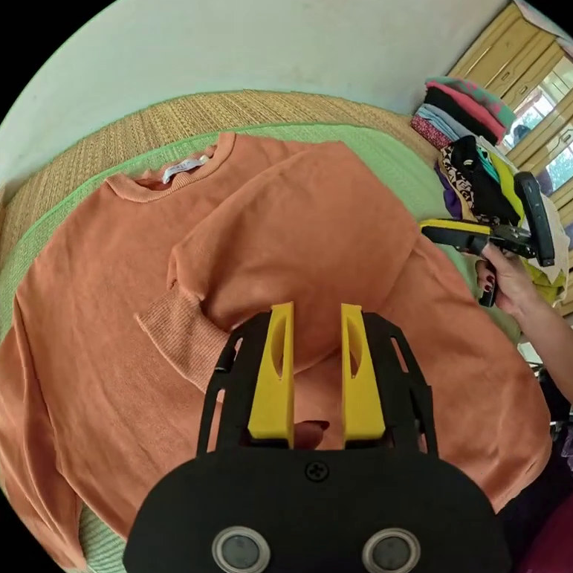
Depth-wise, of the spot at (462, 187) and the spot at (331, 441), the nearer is the spot at (331, 441).
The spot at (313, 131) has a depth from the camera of 0.414 m.
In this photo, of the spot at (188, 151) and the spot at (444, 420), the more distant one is the spot at (188, 151).
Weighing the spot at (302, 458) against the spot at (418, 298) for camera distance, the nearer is the spot at (302, 458).
